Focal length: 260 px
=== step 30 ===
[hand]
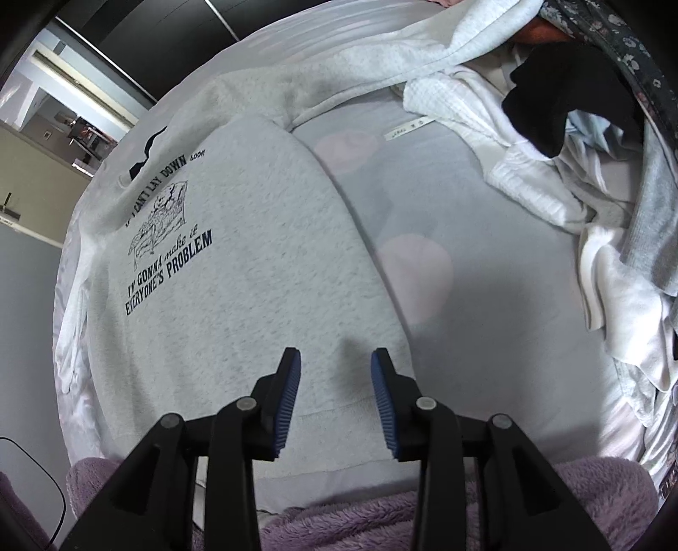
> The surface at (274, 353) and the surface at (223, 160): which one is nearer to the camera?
The surface at (274, 353)
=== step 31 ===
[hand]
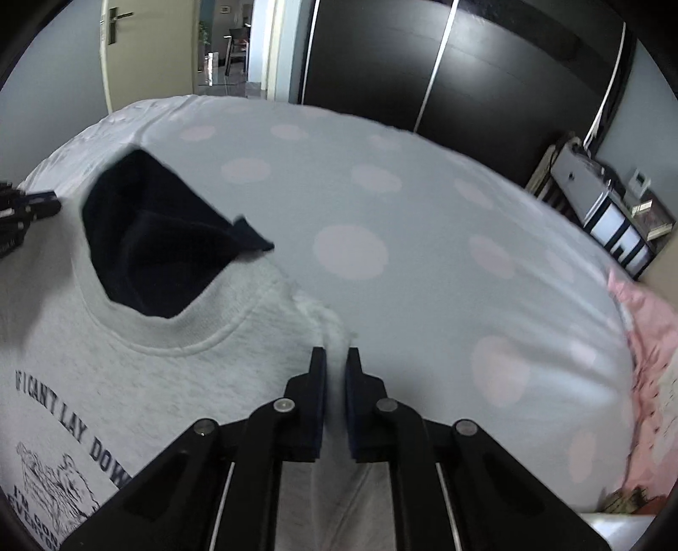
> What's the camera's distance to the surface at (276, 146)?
About 14.1 inches
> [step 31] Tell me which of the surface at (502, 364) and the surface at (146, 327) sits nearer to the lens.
The surface at (146, 327)
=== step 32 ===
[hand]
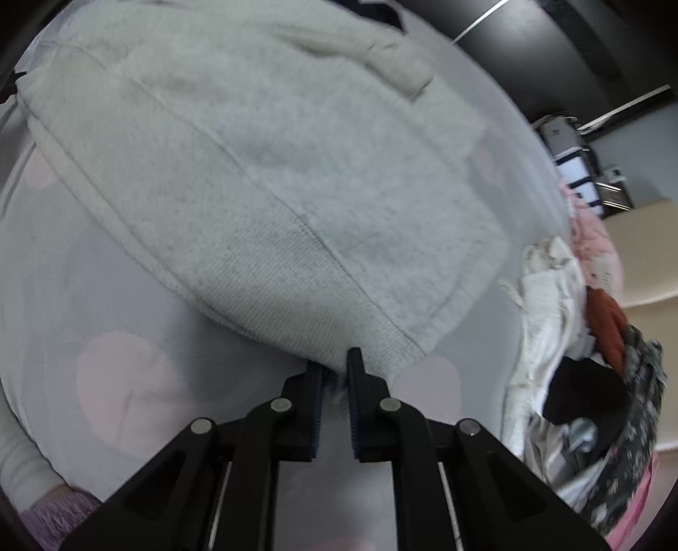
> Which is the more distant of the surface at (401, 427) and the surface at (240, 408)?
The surface at (240, 408)
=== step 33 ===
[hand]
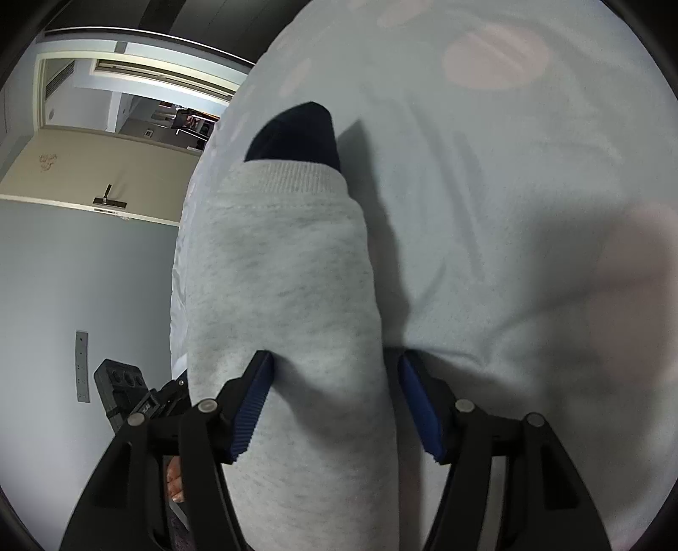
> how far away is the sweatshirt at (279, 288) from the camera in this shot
About 4.7 inches
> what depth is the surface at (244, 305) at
About 4.8 inches
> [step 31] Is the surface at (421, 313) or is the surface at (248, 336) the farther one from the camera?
The surface at (421, 313)
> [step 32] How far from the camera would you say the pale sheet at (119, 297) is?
About 4.0 inches
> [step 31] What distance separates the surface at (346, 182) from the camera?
About 12.6 inches
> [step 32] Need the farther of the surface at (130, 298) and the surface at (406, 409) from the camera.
The surface at (130, 298)
